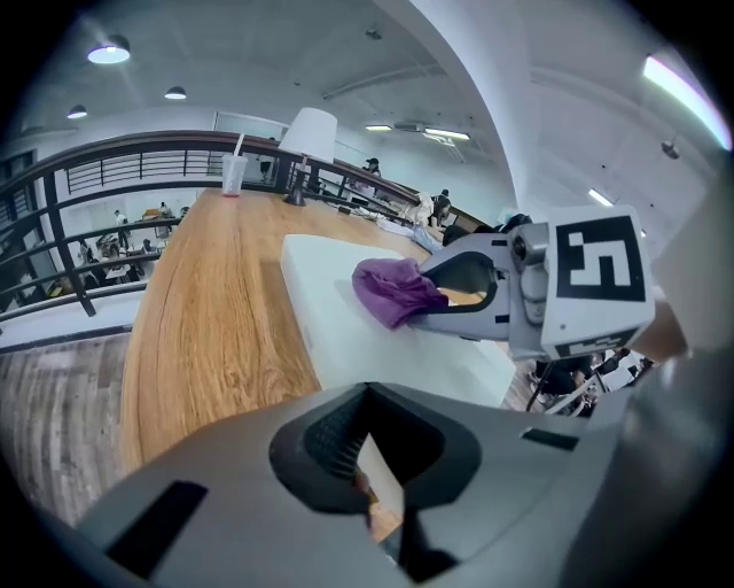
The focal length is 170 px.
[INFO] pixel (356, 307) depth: 16.4 centimeters.
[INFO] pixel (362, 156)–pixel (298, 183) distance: 575.6 centimeters.
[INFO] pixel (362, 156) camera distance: 471.7 centimeters.
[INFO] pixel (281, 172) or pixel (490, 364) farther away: Pixel (281, 172).
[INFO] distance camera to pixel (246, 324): 17.2 centimeters.
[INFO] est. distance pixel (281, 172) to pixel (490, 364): 103.0 centimeters.
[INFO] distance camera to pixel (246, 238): 30.0 centimeters.
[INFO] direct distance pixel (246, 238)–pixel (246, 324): 22.4 centimeters.
